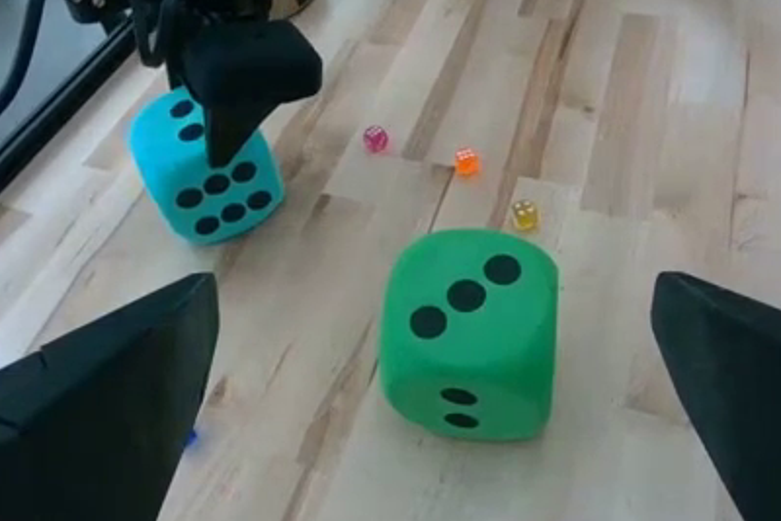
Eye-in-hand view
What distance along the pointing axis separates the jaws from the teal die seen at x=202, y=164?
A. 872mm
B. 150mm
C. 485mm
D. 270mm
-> D
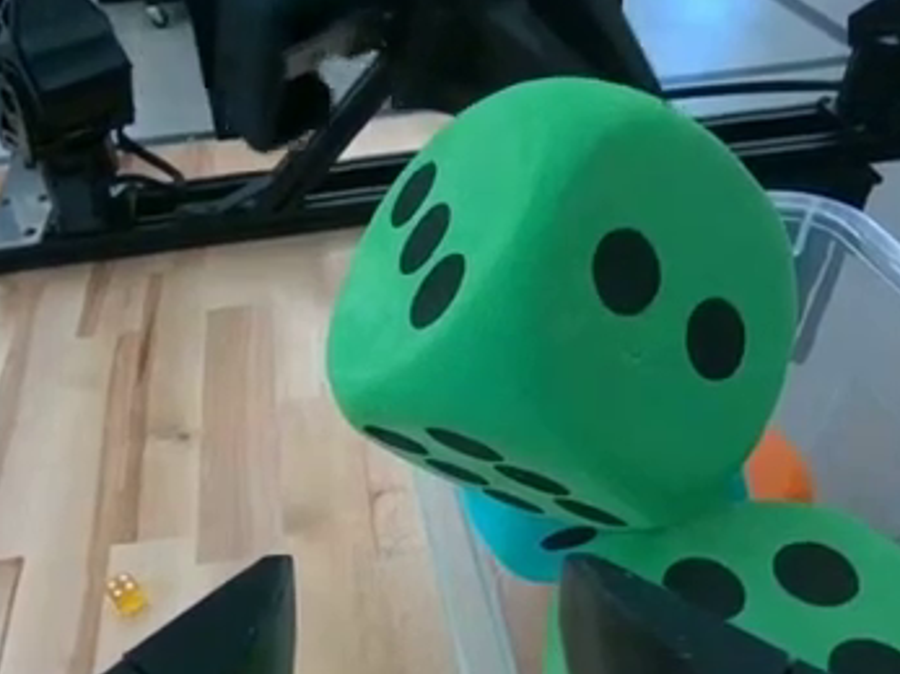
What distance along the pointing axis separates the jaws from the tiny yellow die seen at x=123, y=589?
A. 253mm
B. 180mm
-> A
